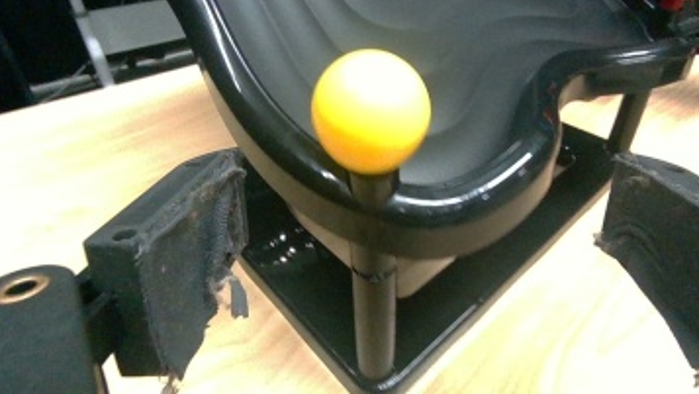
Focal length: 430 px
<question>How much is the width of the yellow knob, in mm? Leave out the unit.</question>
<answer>30</answer>
